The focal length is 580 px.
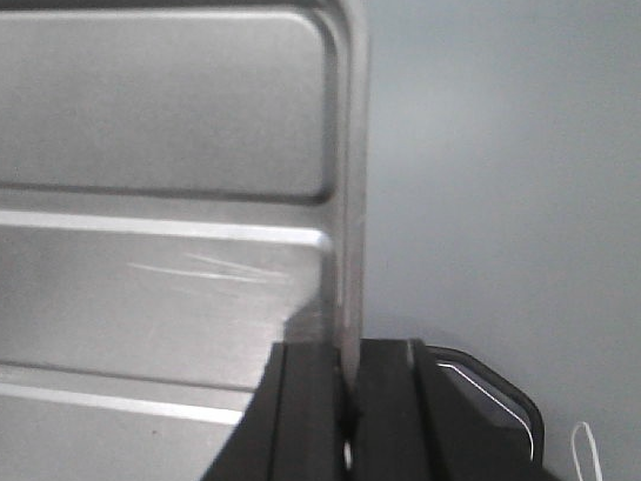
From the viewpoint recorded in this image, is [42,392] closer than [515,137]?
Yes

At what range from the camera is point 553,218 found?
1.010m

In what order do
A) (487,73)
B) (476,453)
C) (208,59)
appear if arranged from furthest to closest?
(487,73)
(208,59)
(476,453)

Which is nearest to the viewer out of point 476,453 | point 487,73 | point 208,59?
point 476,453

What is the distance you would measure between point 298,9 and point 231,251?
60 mm

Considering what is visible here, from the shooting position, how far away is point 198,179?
0.470ft

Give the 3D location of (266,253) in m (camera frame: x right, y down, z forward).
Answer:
(-0.013, 0.003, 0.143)

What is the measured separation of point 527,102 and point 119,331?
37.68 inches

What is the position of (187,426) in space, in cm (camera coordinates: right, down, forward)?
(-3.6, 5.0, 16.0)

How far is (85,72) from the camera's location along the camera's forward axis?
13.9cm

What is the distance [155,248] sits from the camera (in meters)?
0.151

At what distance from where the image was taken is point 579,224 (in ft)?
3.148

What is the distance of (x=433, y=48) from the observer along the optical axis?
100.3cm

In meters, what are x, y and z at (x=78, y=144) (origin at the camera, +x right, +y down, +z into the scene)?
(-0.059, -0.024, 0.146)

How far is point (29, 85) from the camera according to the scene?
14.3cm

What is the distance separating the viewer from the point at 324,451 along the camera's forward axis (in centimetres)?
8.5

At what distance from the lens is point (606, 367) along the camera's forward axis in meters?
0.883

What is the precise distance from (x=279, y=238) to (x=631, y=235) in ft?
2.956

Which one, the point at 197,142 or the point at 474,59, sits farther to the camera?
the point at 474,59

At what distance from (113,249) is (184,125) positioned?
0.127 feet

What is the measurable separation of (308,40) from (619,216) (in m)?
0.905

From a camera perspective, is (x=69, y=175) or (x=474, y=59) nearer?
(x=69, y=175)
